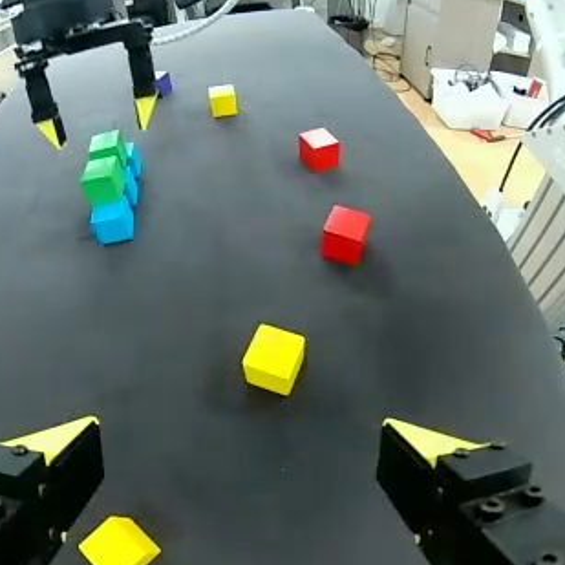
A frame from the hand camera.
If a waterline drawn on the image rose steadily from its bottom edge, which of the yellow cube at (271, 362) or the green cube at (101, 180) would it reach last?
A) the yellow cube
B) the green cube
Answer:
B
After a quarter turn clockwise, is the blue cube at (114, 220) below or above the yellow cube at (271, 362)?
A) below
B) above
Answer:
B
Placing cropped thumbnails of the yellow cube at (271, 362) and the green cube at (101, 180) side by side in their original left-to-right order, which would be at the left end, the yellow cube at (271, 362) or the green cube at (101, 180)?
A) the green cube
B) the yellow cube
Answer:
A
When adding a border on one side to centre the blue cube at (114, 220), which side gets the border, left or right?
A) right
B) left
Answer:
B
Suppose the wrist-camera picture is spun 180 degrees. Of the red cube at (344, 231) or the yellow cube at (271, 362), which ends up closer to the image's top?
A) the yellow cube
B) the red cube
Answer:
A
